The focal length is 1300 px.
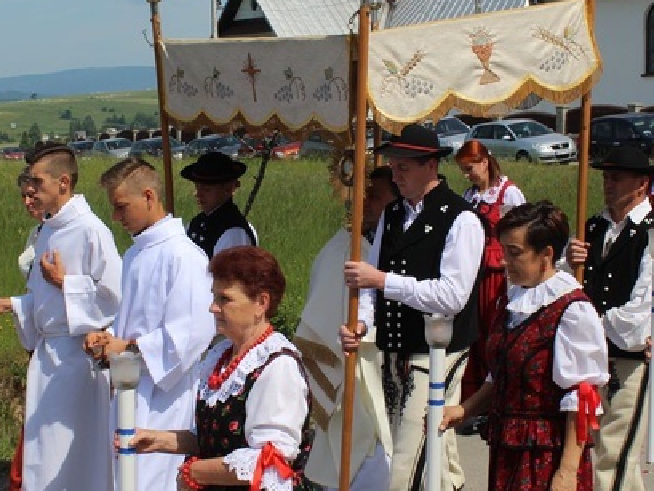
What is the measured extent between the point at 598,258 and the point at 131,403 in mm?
2851

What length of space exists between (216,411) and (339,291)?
238 cm

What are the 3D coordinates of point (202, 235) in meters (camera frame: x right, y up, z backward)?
(-0.65, 0.05, -6.74)

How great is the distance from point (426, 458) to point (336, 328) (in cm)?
152

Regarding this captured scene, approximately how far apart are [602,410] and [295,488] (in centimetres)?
123

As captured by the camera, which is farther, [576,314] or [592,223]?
[592,223]

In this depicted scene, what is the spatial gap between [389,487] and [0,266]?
822 centimetres

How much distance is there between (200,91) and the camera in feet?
22.5

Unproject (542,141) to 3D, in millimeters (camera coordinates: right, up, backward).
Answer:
(5678, 2740, -34712)

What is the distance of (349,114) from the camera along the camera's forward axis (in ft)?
19.3

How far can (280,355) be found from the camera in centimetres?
402

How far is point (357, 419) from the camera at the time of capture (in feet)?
20.1

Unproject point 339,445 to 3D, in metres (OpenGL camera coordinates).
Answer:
(0.06, -0.97, -6.29)

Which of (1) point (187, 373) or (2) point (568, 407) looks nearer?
(2) point (568, 407)

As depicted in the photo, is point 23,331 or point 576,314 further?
point 23,331

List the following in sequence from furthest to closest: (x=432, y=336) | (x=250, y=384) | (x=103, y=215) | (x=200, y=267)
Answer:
(x=103, y=215) > (x=200, y=267) > (x=432, y=336) > (x=250, y=384)

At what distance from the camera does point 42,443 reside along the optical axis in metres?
6.04

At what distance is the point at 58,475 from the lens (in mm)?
6031

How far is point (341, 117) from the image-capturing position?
5920 mm

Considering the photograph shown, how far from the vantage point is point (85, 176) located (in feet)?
91.5

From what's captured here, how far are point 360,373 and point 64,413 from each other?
1403 millimetres

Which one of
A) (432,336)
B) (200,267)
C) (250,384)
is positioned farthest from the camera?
(200,267)

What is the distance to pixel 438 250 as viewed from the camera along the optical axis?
5579mm
